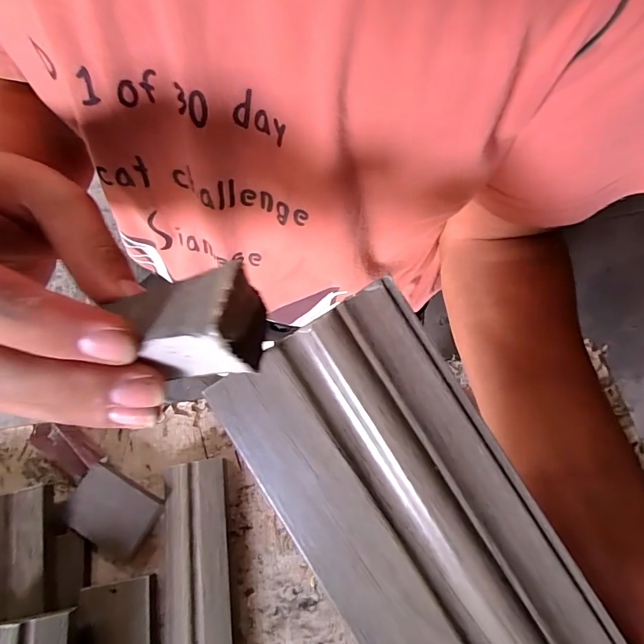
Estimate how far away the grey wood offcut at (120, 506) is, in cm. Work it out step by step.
Edge pixels: (75, 488), (145, 539)
Real span: about 10.3 cm
Apparent span = sqrt((145 - 75)^2 + (539 - 488)^2) = 87 px
Focal length: about 390 px
Distance from the camera = focal length * real span / apparent span = 390 * 10.3 / 87 = 46.2 cm
